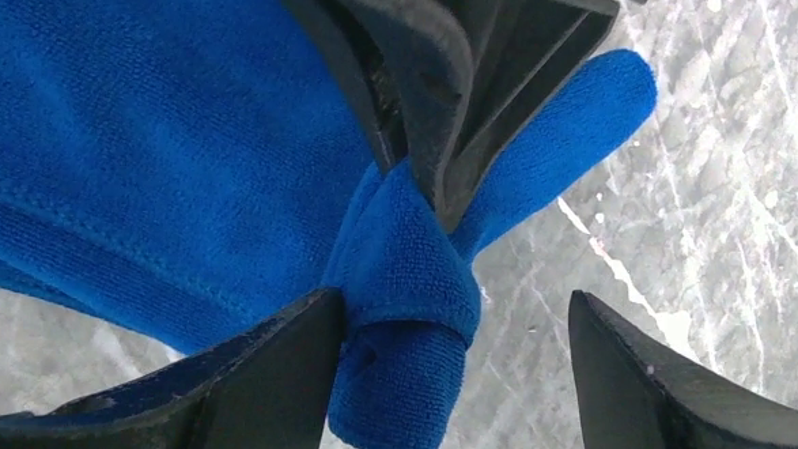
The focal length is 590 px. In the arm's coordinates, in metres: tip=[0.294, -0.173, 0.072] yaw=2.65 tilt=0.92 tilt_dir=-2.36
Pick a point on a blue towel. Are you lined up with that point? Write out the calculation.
Blue towel: pixel (146, 184)
Where the gripper would land, going straight down: (454, 303)
Error right in the picture ≈ -0.078 m
Error up in the picture ≈ 0.031 m
Picture right, in the arm's axes = (cos(yaw), sin(yaw)) = (cos(2.65), sin(2.65)) = (-0.882, 0.472)
Picture up, in the arm's axes = (-sin(yaw), cos(yaw)) = (-0.472, -0.882)
Move = error right × picture right + error up × picture up = -0.078 × (-0.882, 0.472) + 0.031 × (-0.472, -0.882) = (0.054, -0.064) m
Target = tip + move = (0.294, -0.173) + (0.054, -0.064) = (0.348, -0.237) m
Distance to move = √(0.054² + (-0.064)²) = 0.084 m
Lined up (within 0.02 m)? 0.084 ≥ 0.02, so no
